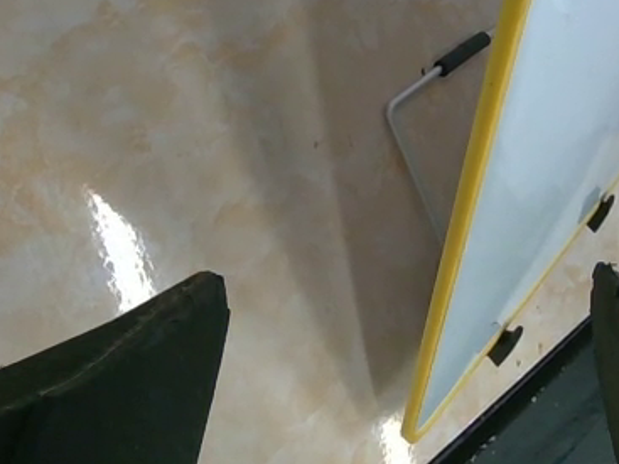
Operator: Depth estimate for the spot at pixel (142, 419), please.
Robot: 110mm
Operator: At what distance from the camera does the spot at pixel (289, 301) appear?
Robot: 317mm
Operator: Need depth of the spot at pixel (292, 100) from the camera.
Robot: 316mm
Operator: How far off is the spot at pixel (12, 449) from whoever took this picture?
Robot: 77mm
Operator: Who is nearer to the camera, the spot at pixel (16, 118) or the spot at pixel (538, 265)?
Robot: The spot at pixel (16, 118)
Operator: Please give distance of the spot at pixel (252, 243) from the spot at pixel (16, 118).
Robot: 108mm
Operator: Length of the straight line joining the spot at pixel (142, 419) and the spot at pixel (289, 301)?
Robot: 208mm
